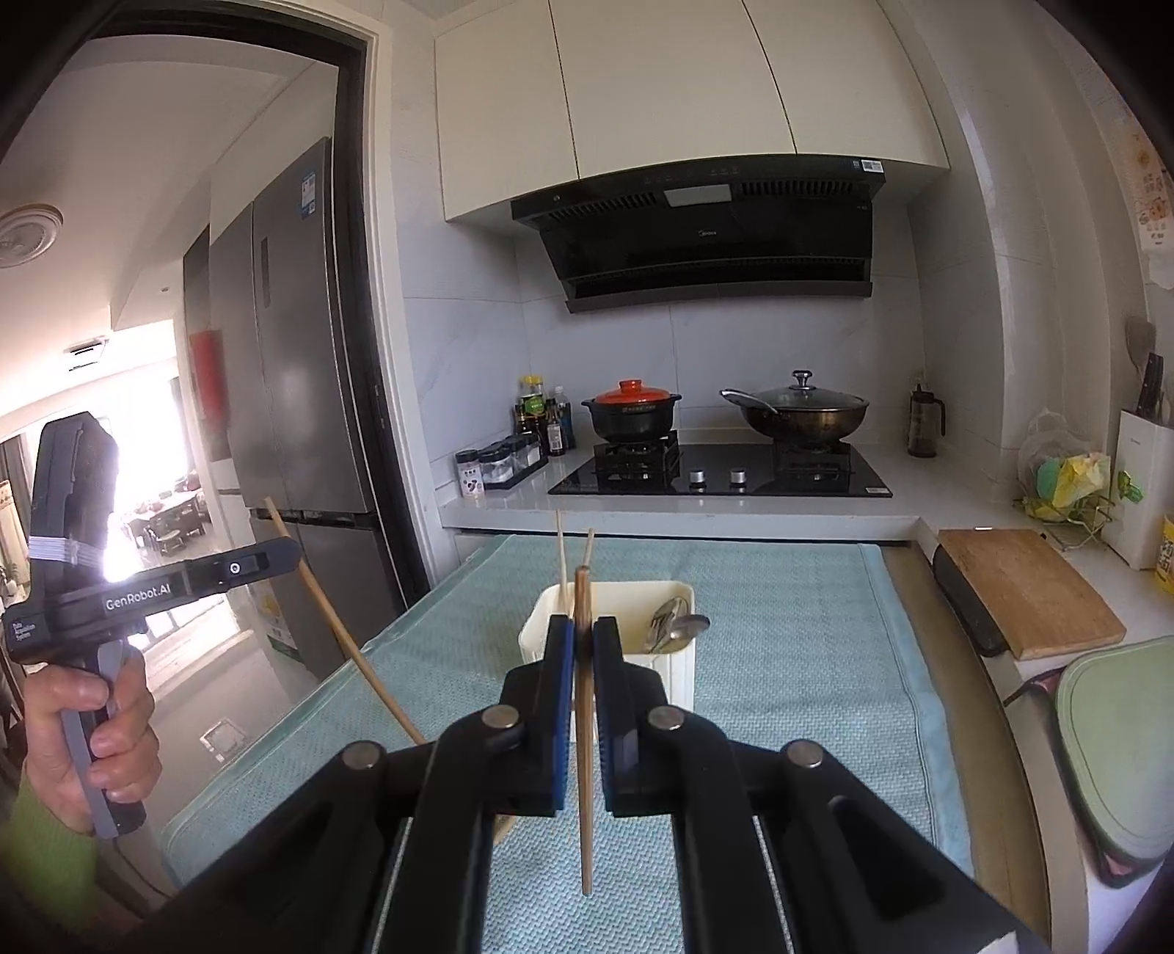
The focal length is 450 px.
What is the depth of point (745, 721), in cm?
41.6
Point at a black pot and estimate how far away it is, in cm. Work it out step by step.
Pixel: (646, 422)
Opposite edges: (592, 423), (672, 417)
Apparent size = sqrt((672 - 592)^2 + (423 - 417)^2) = 80 px
Real size ≈ 20.2 cm
Depth = focal length * real size / apparent size = 450 * 20.2 / 80 = 113.6 cm
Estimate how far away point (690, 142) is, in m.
0.72
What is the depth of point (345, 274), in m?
0.83
